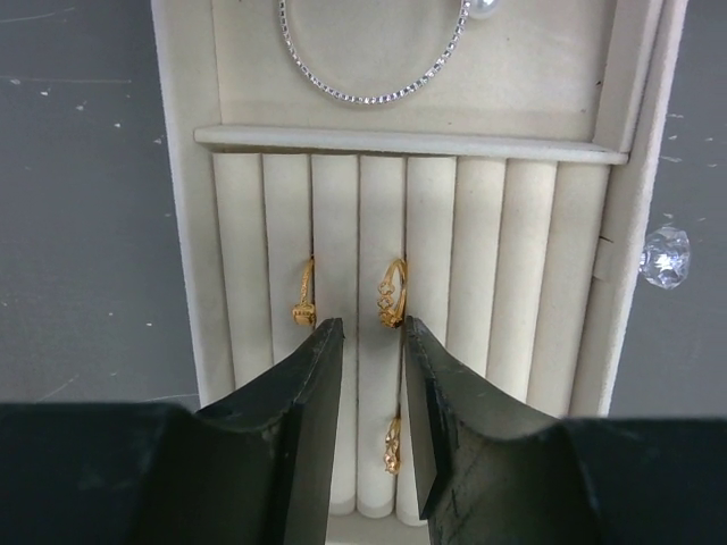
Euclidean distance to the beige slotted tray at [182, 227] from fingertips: 6.9 centimetres
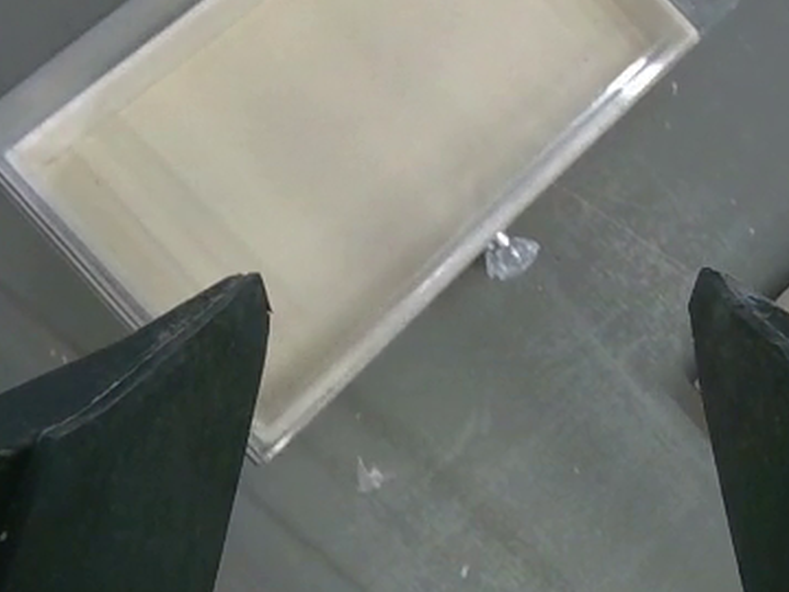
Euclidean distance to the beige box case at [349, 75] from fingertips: 20.5 centimetres
